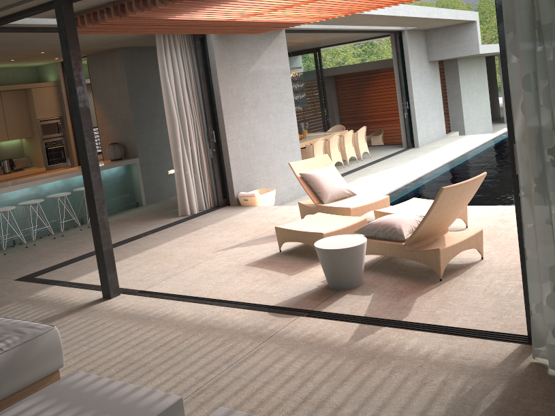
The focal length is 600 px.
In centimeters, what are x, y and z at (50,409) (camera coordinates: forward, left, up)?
(336, 123, -109)

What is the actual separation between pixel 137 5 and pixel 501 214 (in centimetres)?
478

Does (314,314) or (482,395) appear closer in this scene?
(482,395)

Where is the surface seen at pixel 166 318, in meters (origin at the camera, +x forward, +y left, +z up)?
(5.23, 0.95, -0.93)

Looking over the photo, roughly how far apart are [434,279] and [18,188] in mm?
6612

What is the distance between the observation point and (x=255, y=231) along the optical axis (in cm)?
804

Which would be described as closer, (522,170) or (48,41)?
(522,170)

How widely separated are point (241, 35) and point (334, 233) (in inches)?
202

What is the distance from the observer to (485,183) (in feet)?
35.0

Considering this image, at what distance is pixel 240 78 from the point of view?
33.3ft

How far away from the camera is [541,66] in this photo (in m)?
3.27

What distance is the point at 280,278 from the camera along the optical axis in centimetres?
594

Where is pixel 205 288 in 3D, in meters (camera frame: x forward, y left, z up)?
(5.96, 0.70, -0.78)

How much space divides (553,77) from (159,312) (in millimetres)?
3720

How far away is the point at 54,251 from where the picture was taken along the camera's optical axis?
8404 mm

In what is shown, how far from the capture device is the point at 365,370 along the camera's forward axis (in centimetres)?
385

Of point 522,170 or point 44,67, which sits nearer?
point 522,170

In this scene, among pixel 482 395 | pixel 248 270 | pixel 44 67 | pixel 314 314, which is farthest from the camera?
pixel 44 67

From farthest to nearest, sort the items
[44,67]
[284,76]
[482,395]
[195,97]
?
[44,67], [284,76], [195,97], [482,395]

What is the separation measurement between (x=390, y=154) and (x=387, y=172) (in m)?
2.70

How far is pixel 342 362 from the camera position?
158 inches

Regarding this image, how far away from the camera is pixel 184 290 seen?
19.6ft

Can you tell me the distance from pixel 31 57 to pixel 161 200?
349 centimetres
